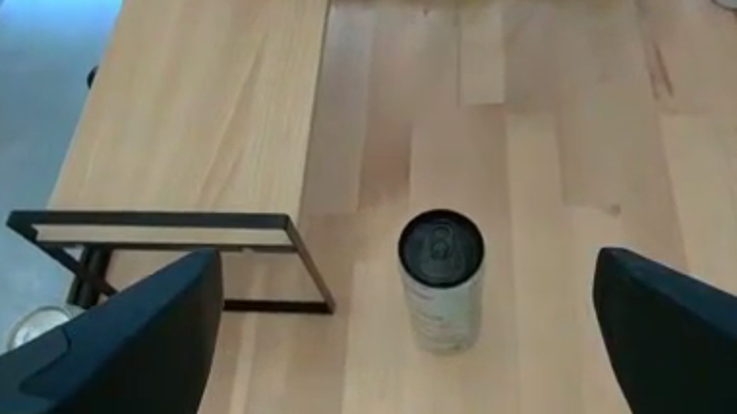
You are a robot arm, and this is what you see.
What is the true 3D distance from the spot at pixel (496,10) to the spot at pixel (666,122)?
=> About 8in
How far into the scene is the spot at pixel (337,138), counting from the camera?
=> About 25in
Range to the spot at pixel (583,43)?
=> About 26in
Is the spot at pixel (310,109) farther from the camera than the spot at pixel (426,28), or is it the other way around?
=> The spot at pixel (426,28)
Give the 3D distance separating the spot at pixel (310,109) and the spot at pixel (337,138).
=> About 6in
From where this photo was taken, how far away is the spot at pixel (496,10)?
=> About 27in
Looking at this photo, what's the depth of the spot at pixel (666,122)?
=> About 23in
